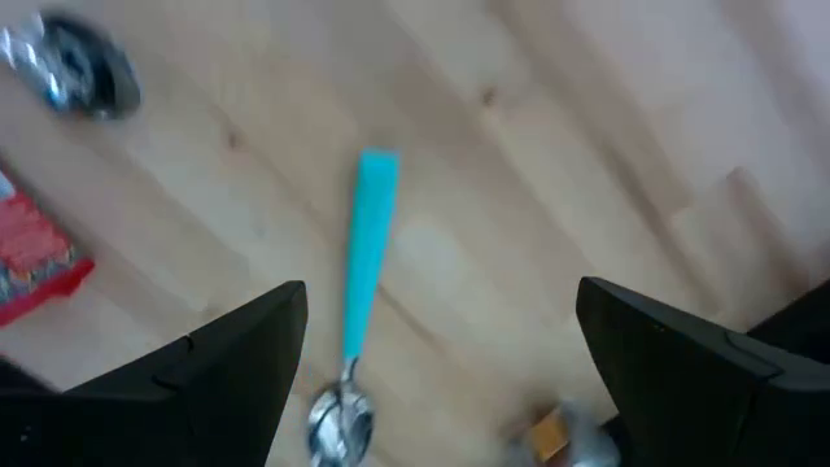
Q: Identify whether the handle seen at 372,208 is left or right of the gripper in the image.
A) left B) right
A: A
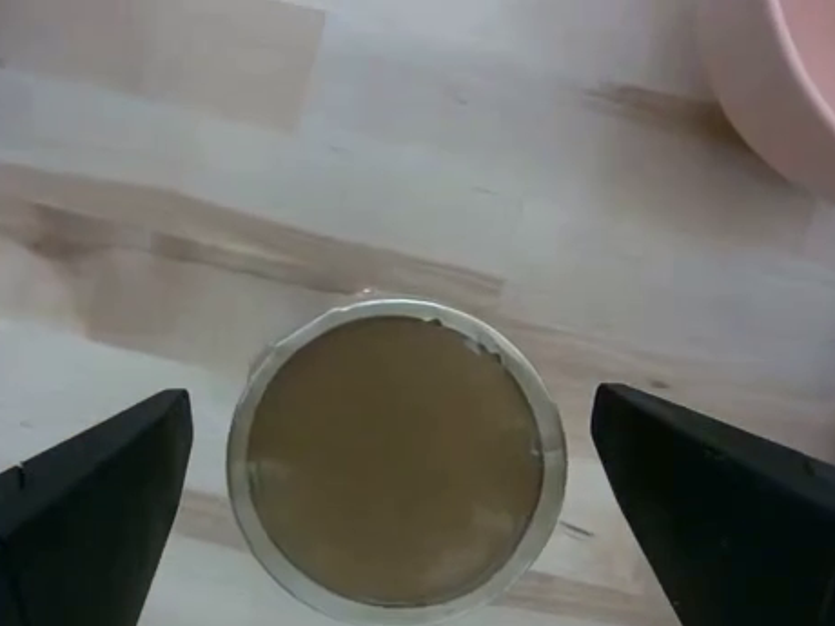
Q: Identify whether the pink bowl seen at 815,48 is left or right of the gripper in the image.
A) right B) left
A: A
